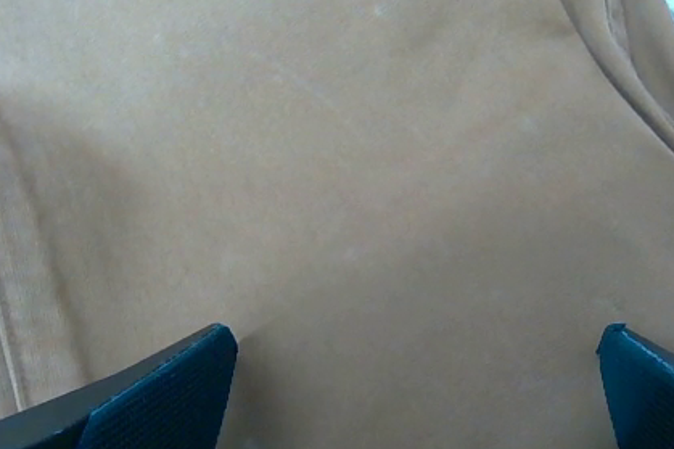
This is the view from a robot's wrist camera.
### how far do I still have to push forward to be even with the brown trousers near (385, 116)
Reply in plain English.
Around 2.6 in to go.

### How far should the hand move laterally to line up with the brown trousers near (385, 116)? Reply in plain English.
Estimate: 0.4 in left.

